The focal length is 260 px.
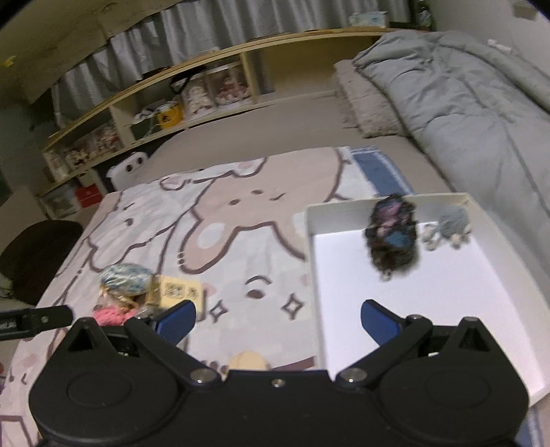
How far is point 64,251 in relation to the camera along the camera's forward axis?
2.903ft

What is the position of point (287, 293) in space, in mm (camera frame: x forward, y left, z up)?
(323, -9, -69)

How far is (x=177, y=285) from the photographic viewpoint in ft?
1.040

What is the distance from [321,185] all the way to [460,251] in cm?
27.7

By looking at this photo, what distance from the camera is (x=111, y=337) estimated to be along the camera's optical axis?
0.239 ft

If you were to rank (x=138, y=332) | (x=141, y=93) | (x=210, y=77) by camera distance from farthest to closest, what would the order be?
(x=141, y=93) > (x=210, y=77) > (x=138, y=332)

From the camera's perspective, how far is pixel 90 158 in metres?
1.173

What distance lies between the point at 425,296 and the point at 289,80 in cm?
122.6

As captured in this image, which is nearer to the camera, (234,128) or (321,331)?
(321,331)

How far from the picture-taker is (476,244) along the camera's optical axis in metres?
0.305

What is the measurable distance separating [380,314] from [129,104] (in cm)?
147.3

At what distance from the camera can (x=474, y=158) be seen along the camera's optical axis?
34.9 centimetres

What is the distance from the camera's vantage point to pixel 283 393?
51mm

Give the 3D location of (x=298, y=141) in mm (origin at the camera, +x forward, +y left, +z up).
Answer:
(699, -52, 280)

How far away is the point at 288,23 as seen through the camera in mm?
945

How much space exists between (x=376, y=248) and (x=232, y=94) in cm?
102.8
